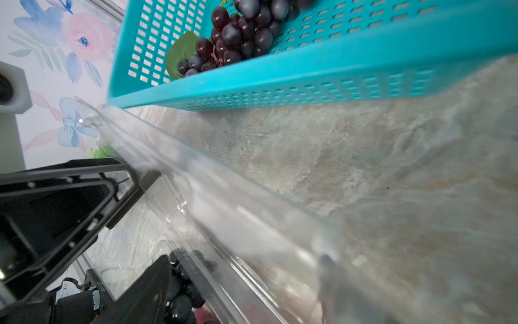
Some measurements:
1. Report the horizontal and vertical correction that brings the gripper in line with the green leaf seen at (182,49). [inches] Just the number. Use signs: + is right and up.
(-3.8, 4.2)
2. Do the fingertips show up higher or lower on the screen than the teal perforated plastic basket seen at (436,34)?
lower
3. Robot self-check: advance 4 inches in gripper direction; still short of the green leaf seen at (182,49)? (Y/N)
Y
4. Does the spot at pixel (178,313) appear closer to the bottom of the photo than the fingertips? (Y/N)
Y
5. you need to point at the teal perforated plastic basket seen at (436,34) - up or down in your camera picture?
up
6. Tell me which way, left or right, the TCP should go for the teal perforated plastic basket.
right
